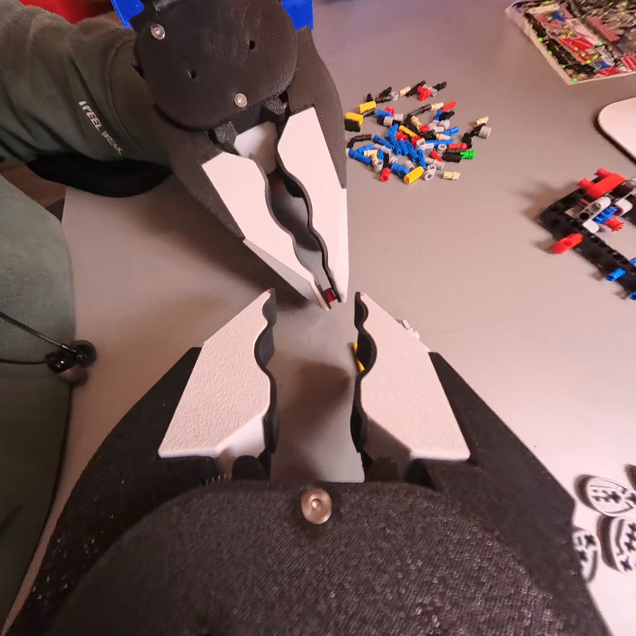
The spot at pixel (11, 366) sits 5.9 inches from the camera.
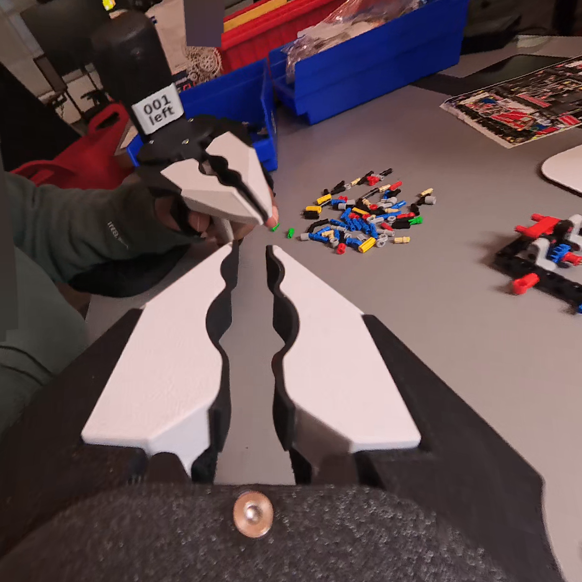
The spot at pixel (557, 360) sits 8.3 inches from the camera.
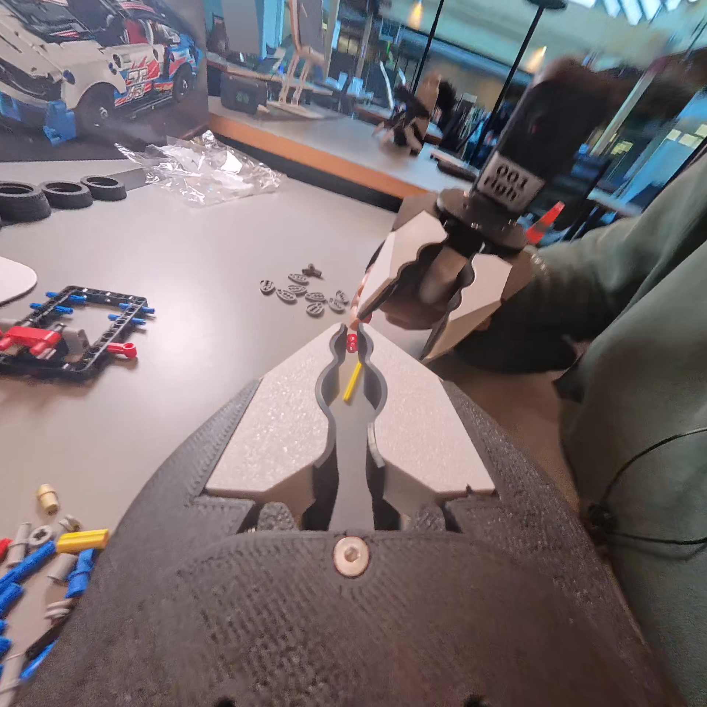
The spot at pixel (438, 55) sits 166.0 inches from the camera.
